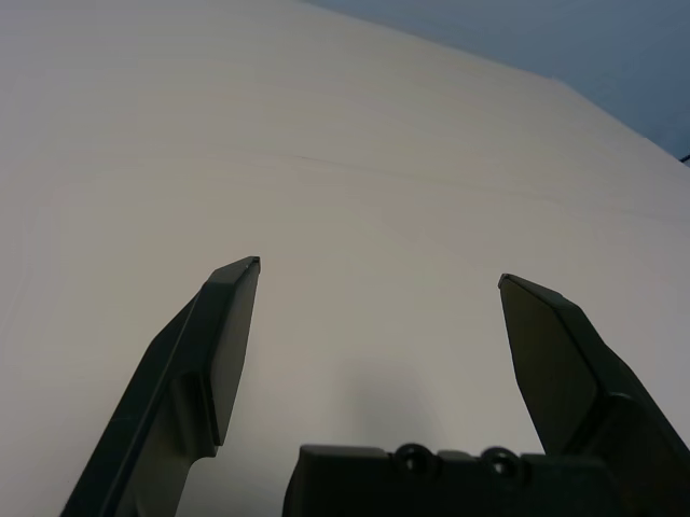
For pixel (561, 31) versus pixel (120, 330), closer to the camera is pixel (120, 330).
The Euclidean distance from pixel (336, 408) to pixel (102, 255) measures 12 cm.
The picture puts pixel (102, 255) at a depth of 19 cm.
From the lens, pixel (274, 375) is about 18 cm away.
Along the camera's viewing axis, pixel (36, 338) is 16 cm out.
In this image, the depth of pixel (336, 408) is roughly 17 cm.
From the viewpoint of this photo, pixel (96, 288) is 18 cm away.
